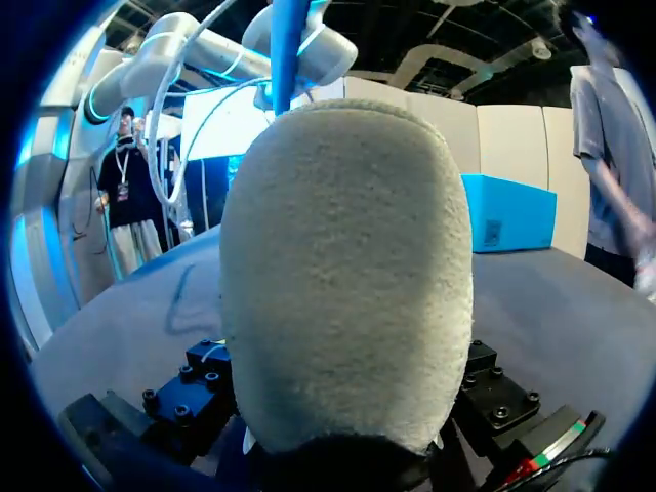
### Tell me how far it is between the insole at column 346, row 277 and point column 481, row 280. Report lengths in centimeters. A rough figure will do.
approx. 27 centimeters

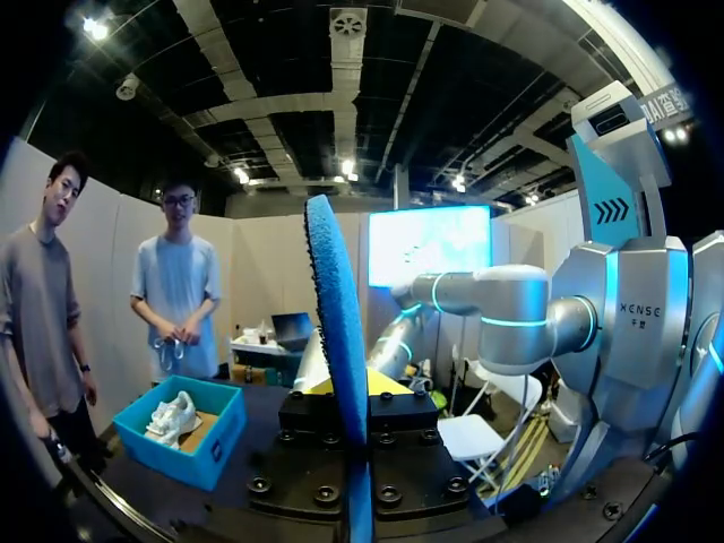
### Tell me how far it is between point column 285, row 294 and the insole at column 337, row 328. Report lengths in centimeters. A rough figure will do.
approx. 252 centimeters

